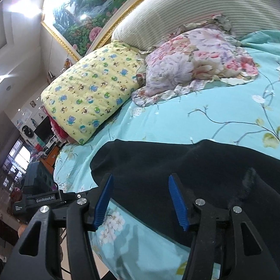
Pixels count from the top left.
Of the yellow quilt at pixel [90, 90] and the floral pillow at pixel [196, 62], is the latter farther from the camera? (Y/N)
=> N.
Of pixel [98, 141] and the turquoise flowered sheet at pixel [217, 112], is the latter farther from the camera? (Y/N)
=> N.
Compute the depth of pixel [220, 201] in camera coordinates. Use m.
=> 0.131 m or so.
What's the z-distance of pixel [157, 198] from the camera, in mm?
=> It's 198 mm away.
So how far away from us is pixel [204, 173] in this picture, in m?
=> That's 0.175 m.
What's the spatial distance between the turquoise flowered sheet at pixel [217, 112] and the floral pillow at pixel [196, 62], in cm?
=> Roughly 18.9 cm in a straight line.
